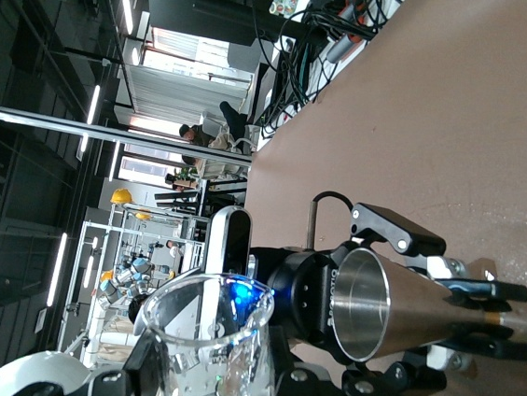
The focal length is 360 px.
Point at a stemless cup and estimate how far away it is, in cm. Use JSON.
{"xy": [206, 320], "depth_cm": 16.8}
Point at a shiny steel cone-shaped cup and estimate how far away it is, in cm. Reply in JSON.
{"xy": [389, 309], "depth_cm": 14.6}
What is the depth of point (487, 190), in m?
0.331
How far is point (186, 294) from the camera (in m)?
0.164
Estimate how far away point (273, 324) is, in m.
0.287
